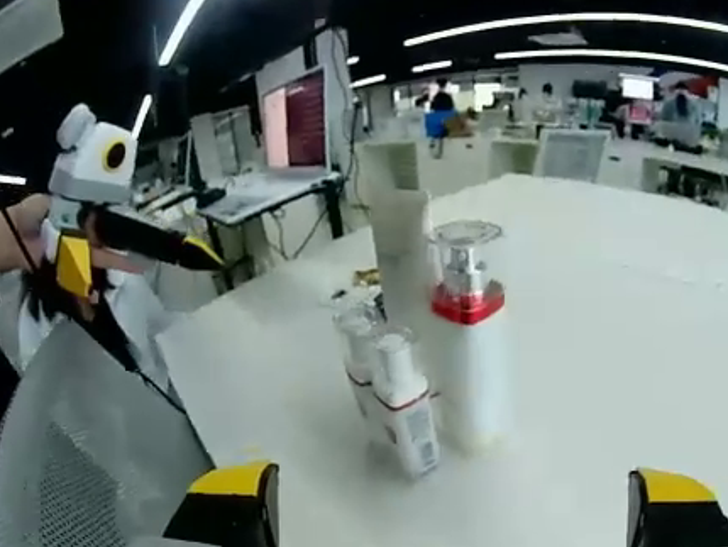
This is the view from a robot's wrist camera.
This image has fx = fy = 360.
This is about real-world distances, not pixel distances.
(1) need distance the spot at (297, 403) to the spot at (556, 9)
Solution: The distance is about 543.4 cm.
(2) From where this photo was taken, how far away is the spot at (569, 300)?
Solution: About 39.6 cm.
(3) Say the depth of the spot at (297, 403).
Solution: It's about 33.5 cm away.
